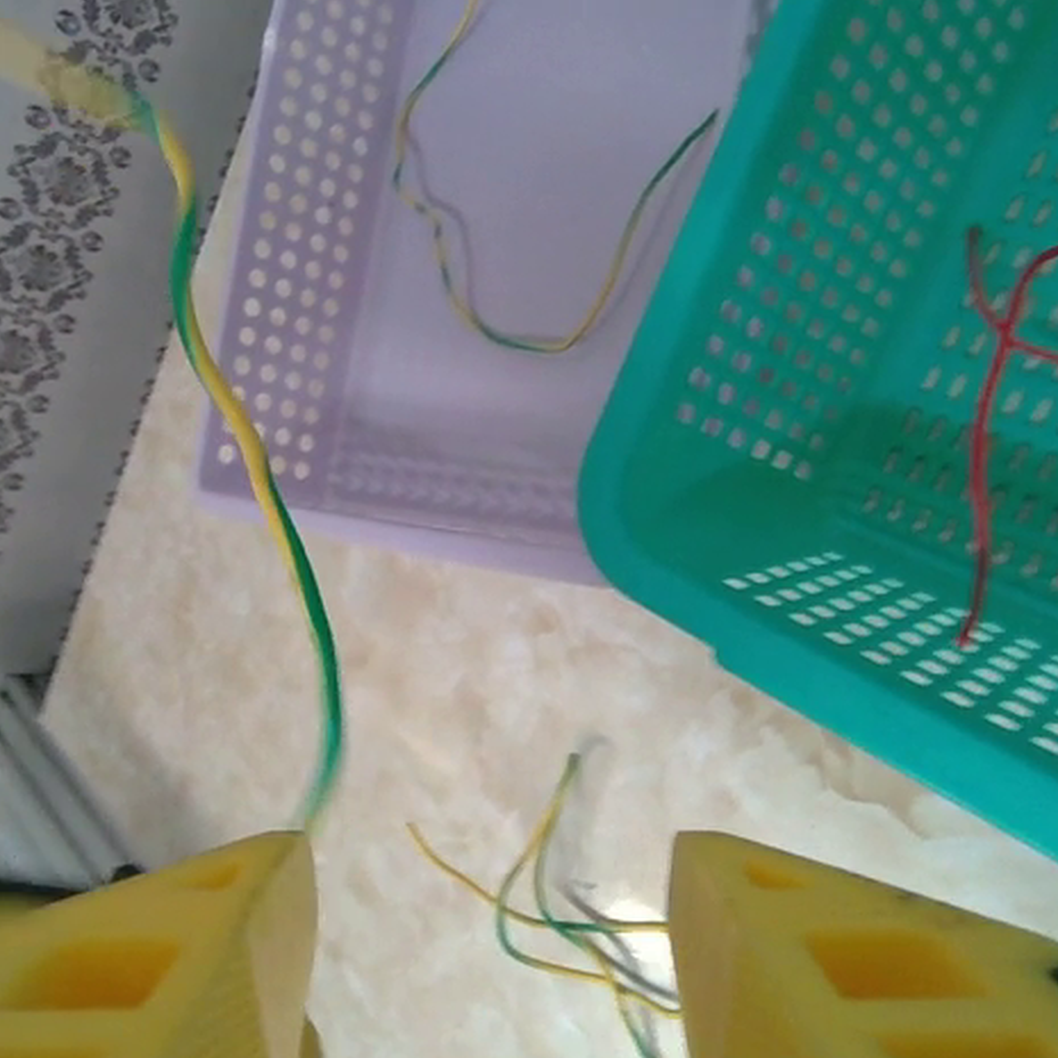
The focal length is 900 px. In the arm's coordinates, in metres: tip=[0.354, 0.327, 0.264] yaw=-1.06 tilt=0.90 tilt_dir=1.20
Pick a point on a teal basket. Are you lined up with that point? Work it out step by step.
Teal basket: pixel (772, 492)
Where the gripper would land if lowered vertically: (972, 768)
Offset right in the picture ≈ -0.047 m
Offset up in the picture ≈ 0.090 m
Picture right, in the arm's axes = (cos(yaw), sin(yaw)) = (cos(-1.06), sin(-1.06)) = (0.489, -0.872)
Picture up, in the arm's axes = (-sin(yaw), cos(yaw)) = (0.872, 0.489)
Move = offset right · picture right + offset up · picture up = -0.047 · (0.489, -0.872) + 0.090 · (0.872, 0.489) = (0.055, 0.085) m
New position = tip + move = (0.354, 0.327) + (0.055, 0.085) = (0.409, 0.412) m
Distance to move = √(0.055² + 0.085²) = 0.101 m
Lined up (within 0.02 m)? 0.101 ≥ 0.02, so no
